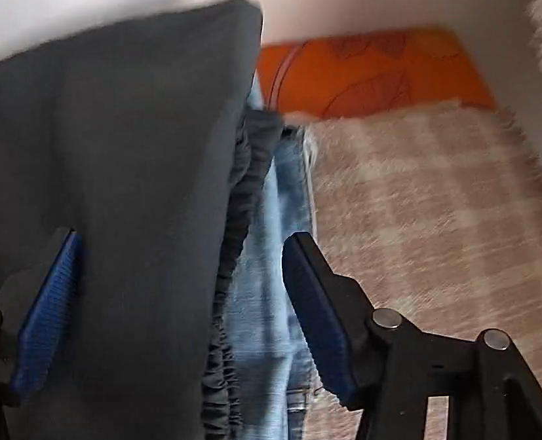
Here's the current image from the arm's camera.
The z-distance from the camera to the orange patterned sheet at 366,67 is 10.8in.
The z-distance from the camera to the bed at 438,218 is 8.4in.
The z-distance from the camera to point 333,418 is 6.8in.
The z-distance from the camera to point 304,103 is 10.3in.
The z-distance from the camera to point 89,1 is 9.8in.
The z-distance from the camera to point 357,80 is 10.6in.
